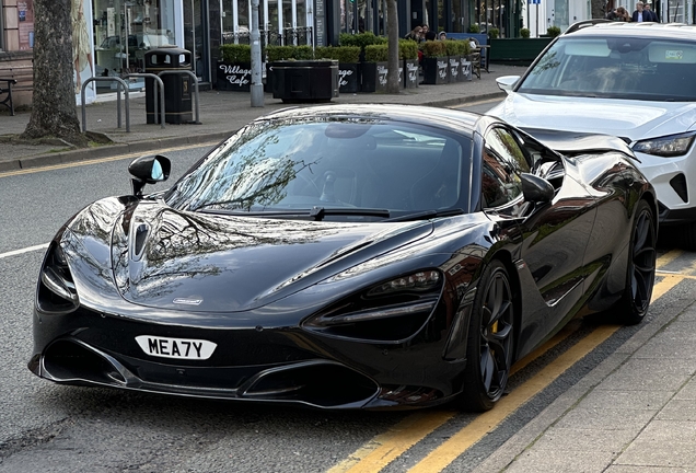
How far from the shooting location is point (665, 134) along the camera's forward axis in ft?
32.0

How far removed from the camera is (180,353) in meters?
4.87

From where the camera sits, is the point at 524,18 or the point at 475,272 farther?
the point at 524,18

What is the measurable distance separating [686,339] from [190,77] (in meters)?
17.3

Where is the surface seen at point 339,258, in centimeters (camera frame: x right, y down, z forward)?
(-3, 9, 506)

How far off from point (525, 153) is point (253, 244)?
2033mm

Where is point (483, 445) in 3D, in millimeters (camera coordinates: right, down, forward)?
(534, 824, 4961)

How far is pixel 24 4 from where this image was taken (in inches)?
1016

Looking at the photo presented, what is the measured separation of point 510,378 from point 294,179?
1420mm

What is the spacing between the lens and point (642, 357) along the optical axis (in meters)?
6.26

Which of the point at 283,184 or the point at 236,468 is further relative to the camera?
the point at 283,184

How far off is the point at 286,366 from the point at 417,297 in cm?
58

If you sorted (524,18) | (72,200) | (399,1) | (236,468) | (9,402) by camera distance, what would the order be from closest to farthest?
(236,468) → (9,402) → (72,200) → (399,1) → (524,18)

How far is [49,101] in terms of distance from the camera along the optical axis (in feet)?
60.0

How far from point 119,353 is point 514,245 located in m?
1.83

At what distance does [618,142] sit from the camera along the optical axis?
26.1ft

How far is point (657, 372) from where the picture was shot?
5902 mm

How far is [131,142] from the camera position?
61.5 feet

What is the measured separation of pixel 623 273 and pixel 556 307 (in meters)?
1.11

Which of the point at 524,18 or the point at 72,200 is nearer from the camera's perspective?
the point at 72,200

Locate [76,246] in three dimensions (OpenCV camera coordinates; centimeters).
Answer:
(-119, 5, 551)

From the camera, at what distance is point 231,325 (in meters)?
4.81

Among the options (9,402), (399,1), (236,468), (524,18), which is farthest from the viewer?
(524,18)
